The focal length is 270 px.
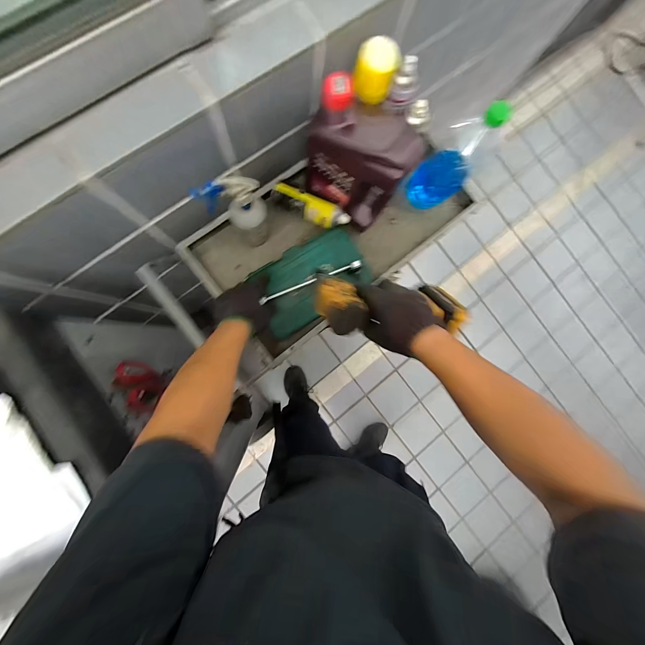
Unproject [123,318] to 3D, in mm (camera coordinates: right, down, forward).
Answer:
(-567, -11, 773)

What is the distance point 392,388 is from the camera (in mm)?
1412

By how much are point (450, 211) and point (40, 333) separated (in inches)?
36.98

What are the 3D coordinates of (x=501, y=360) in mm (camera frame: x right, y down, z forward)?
(980, 209, 1489)

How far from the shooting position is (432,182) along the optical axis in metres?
0.752

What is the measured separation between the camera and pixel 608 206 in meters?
1.700

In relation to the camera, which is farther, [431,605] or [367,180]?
[367,180]

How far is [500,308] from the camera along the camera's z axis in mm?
1518

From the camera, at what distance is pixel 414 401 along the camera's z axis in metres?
1.394

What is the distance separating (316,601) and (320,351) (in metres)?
1.168

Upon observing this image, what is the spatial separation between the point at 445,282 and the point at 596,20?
5.318 feet

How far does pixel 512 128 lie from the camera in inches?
63.31

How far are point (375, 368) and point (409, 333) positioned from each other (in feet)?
3.381

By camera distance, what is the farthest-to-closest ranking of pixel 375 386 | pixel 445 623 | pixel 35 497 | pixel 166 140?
pixel 375 386 > pixel 35 497 > pixel 166 140 > pixel 445 623

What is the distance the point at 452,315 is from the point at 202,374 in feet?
1.336

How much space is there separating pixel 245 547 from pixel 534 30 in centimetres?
164.6

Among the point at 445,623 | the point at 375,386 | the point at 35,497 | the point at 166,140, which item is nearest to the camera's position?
the point at 445,623

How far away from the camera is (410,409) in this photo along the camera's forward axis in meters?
1.411

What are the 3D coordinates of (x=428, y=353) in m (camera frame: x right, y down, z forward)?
(0.148, 0.044, 0.379)

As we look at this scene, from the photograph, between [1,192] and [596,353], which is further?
[596,353]

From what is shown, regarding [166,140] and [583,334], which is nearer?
[166,140]

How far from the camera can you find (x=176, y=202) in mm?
552

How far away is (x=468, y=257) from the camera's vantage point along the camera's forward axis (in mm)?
1461
